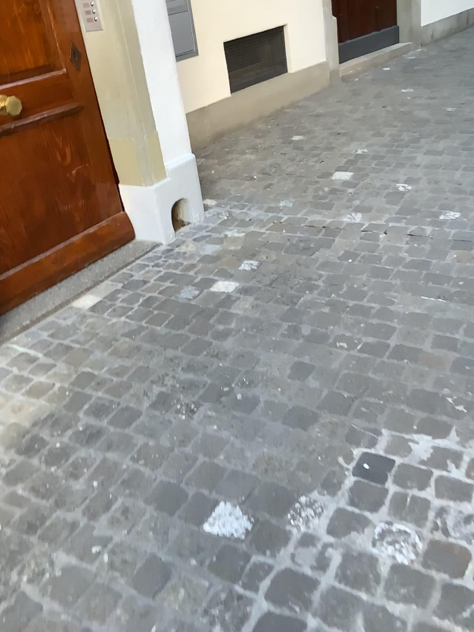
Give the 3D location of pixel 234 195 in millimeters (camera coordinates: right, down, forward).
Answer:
(-13, -693, 3639)

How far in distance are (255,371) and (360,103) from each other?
3448 millimetres

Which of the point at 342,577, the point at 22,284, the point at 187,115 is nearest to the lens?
the point at 342,577

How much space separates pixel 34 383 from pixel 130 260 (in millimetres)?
952

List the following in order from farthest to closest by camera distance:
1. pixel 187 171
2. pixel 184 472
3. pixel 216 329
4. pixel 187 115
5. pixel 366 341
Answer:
pixel 187 115, pixel 187 171, pixel 216 329, pixel 366 341, pixel 184 472

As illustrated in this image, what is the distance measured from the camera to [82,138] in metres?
2.91

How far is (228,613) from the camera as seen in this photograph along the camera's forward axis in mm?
1397

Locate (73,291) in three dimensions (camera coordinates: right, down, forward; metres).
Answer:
(-0.73, -0.11, 2.85)

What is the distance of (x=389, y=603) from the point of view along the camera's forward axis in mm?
1363

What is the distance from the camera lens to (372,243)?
289 centimetres

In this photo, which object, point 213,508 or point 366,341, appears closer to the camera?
point 213,508

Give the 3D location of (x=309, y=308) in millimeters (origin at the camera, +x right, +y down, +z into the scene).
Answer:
(281, -28, 2468)

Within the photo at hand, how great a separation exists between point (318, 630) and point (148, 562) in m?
0.44

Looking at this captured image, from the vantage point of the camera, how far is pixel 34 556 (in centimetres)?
161

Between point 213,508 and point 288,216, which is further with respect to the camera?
point 288,216

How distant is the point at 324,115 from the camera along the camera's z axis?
15.6ft

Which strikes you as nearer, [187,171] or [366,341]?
[366,341]

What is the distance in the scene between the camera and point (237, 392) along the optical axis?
2.08m

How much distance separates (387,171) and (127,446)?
2447mm

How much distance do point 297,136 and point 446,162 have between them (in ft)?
3.75

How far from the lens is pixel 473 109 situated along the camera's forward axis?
4.55 m

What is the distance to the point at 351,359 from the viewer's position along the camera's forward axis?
2.15 m

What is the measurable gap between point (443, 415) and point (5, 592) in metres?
1.25
